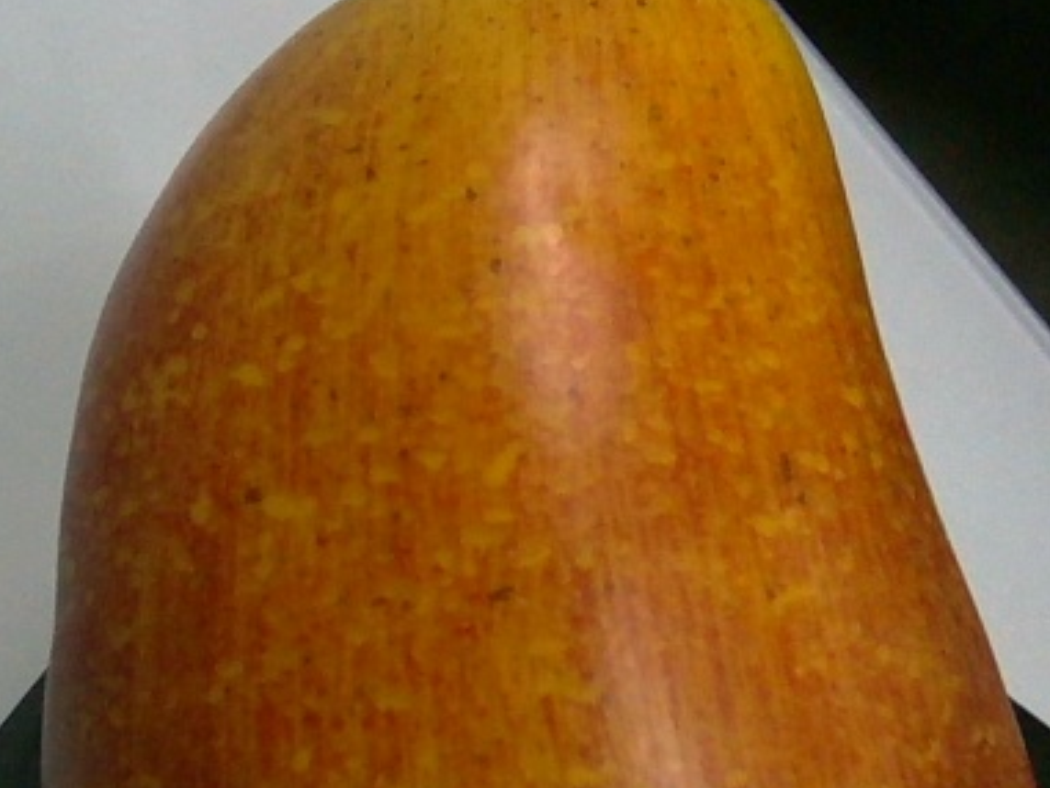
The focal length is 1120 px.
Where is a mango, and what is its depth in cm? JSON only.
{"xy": [544, 508], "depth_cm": 5.5}
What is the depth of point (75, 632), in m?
0.063
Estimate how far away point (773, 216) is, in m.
0.065
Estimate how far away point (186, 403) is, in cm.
6.1
